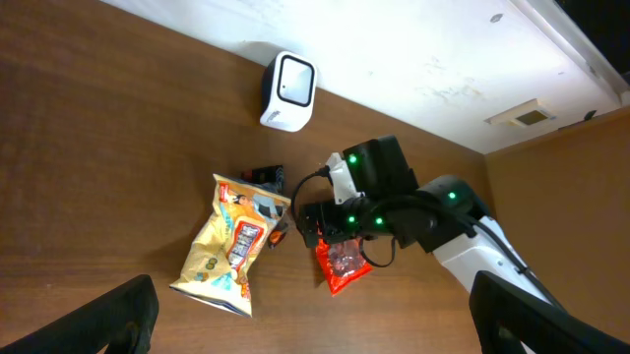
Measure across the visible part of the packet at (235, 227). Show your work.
Physical span ≈ 17.5 cm
Edges: (209, 304), (251, 184)
Span in the image = sqrt((251 - 209)^2 + (304 - 184)^2) = 127 px
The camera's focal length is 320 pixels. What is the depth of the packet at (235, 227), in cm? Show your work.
Distance from the camera = focal length * physical span / span in the image = 320 * 17.5 / 127 = 44.1 cm
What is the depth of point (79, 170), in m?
0.418
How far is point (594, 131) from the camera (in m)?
0.875
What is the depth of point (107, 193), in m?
0.429
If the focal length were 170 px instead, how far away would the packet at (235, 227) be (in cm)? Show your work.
Distance from the camera = focal length * physical span / span in the image = 170 * 17.5 / 127 = 23.4 cm
